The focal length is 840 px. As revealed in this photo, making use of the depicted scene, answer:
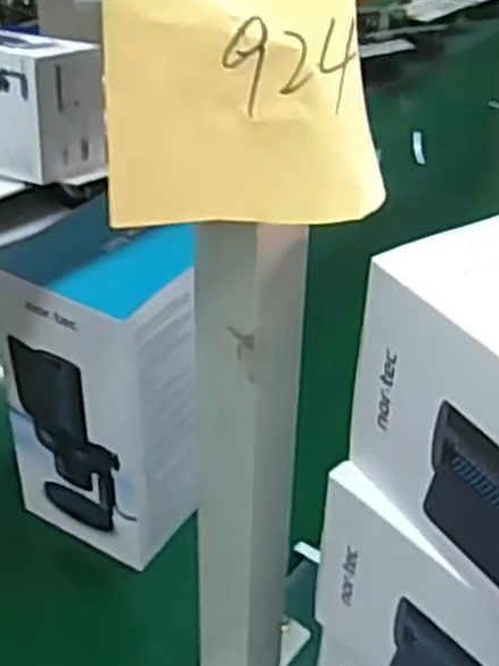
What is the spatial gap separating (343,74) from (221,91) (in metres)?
0.044

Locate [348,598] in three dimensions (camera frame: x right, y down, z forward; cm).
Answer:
(5.1, 13.3, 43.6)

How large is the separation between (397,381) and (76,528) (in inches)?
15.25

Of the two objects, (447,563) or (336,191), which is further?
(447,563)

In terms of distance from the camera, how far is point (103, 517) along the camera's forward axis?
638 mm

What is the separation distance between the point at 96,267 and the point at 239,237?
0.735 feet

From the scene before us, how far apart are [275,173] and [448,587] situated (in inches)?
7.61

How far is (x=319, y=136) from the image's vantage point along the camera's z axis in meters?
0.295

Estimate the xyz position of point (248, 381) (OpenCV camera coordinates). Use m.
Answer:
(0.000, 0.022, 0.393)

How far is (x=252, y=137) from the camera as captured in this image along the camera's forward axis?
29.3 cm

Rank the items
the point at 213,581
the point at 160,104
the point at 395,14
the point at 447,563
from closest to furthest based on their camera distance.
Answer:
1. the point at 160,104
2. the point at 447,563
3. the point at 213,581
4. the point at 395,14

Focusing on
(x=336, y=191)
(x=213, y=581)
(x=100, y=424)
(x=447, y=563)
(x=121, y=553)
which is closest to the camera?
(x=336, y=191)

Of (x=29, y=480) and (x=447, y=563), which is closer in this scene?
(x=447, y=563)

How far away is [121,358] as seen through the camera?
0.538 meters

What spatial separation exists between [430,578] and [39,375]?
0.322 m

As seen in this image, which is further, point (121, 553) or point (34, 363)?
point (121, 553)

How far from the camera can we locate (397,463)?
37.2 cm

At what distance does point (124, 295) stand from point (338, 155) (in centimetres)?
25.9

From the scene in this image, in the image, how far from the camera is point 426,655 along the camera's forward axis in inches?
15.76

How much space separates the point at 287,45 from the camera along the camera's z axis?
273 millimetres

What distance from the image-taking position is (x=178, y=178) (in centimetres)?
29.9

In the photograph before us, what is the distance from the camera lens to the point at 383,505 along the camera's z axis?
15.17 inches

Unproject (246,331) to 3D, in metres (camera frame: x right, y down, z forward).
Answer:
(-0.001, -0.001, 0.375)
